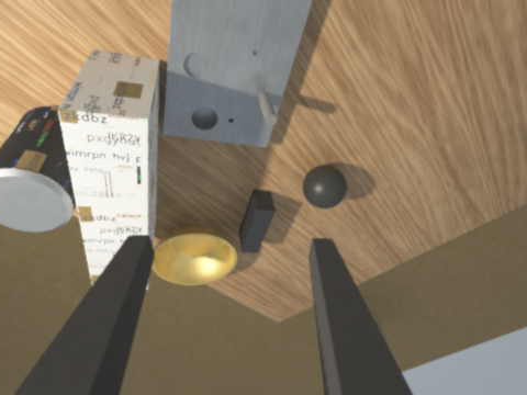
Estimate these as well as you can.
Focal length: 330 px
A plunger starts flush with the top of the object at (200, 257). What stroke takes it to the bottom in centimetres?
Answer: 3.7
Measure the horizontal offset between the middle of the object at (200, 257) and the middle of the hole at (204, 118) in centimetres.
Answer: 22.3
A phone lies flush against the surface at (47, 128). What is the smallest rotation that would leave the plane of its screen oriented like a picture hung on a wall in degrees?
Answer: 0
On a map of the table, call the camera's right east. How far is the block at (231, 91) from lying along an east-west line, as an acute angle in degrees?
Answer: 75
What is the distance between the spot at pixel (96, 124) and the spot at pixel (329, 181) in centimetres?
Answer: 26.5
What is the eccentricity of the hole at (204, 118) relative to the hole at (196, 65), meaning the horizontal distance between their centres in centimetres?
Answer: 5.6
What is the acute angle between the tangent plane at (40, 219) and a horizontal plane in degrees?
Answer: 0
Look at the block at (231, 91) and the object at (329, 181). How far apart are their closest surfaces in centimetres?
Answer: 7.0
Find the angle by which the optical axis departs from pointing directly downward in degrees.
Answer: 44
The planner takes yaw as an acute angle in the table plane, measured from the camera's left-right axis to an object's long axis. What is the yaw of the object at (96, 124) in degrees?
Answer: 77
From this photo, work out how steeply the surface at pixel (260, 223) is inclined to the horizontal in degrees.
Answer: 0
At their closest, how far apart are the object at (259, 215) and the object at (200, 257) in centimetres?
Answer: 0.7
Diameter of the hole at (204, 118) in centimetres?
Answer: 2.7
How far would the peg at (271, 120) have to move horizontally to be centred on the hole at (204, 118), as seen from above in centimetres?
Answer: 6.5
